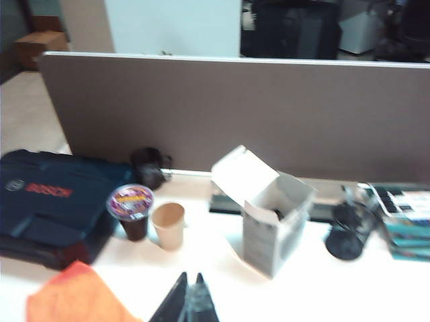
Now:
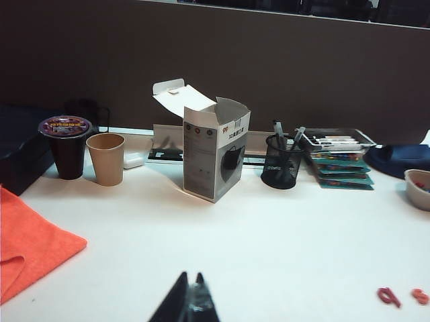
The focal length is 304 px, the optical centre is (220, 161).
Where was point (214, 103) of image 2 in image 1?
[277, 175]
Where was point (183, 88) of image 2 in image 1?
[242, 156]
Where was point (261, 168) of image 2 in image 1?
[327, 227]
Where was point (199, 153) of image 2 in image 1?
[258, 239]
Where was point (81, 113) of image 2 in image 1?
[146, 163]
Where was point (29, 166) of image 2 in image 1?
[102, 234]
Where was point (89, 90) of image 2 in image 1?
[152, 138]
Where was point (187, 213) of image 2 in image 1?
[246, 295]
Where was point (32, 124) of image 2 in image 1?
[102, 188]
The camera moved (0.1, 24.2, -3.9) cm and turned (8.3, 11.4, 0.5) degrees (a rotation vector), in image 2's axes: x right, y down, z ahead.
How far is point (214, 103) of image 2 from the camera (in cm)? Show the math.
In image 1: (277, 175)
Lens distortion: small
Without the rotation = (277, 175) rotated by (-8.3, -11.4, -0.5) degrees = (217, 219)
Parallax in y = 219 - 103 = 116 px
Pixels from centre = 219 - 161 = 58 px
Depth = (focal length * move down - pixels from centre * move ahead) / parallax = (304 * 24.2 - 58 * (-3.9)) / 116 = (7356.8 - (-226.2)) / 116 = 7583 / 116 = 65.4 cm
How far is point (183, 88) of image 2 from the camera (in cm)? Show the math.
In image 1: (242, 156)
Lens distortion: small
Without the rotation = (242, 156) rotated by (-8.3, -11.4, -0.5) degrees = (181, 201)
Parallax in y = 201 - 88 = 113 px
Pixels from centre = 201 - 161 = 40 px
Depth = (focal length * move down - pixels from centre * move ahead) / parallax = (304 * 24.2 - 40 * (-3.9)) / 113 = (7356.8 - (-156)) / 113 = 7512.8 / 113 = 66.5 cm
